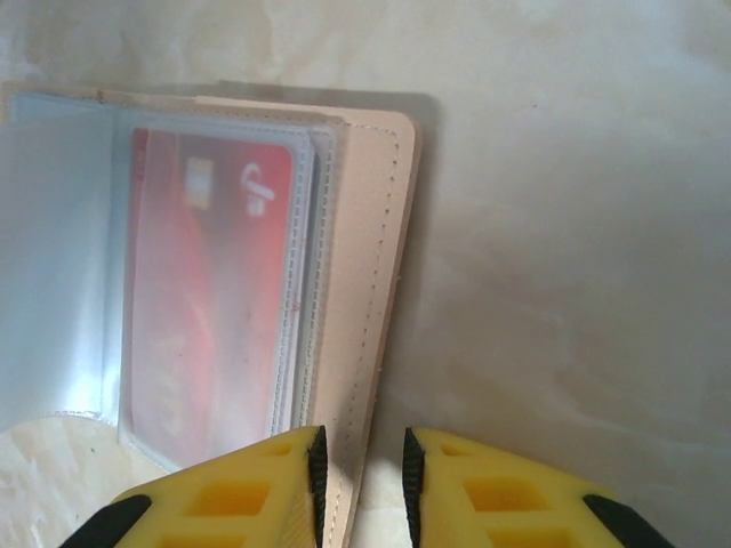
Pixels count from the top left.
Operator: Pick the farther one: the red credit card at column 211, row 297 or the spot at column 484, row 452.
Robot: the red credit card at column 211, row 297
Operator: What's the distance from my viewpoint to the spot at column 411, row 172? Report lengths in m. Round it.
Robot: 0.08 m
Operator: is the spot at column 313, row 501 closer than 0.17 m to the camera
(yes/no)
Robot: yes
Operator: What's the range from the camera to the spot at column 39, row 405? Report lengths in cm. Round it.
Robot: 12 cm
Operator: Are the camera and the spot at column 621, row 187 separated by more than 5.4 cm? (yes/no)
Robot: yes
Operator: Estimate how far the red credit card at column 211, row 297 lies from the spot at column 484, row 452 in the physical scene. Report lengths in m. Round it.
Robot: 0.07 m
